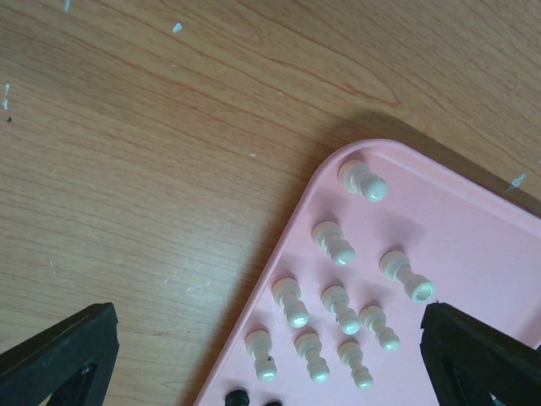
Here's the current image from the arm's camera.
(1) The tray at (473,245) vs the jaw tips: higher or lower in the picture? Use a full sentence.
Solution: In the picture, the tray at (473,245) appears higher than the jaw tips.
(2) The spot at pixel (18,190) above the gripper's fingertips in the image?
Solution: Yes.
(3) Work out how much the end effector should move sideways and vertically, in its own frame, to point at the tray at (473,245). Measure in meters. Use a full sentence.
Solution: The alignment correction needed for the tray at (473,245) in the gripper's frame is 0.128 m right and 0.038 m down.
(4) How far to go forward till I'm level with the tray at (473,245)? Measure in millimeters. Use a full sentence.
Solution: The along-axis distance from the fingertips to the tray at (473,245) works out to 105 mm.
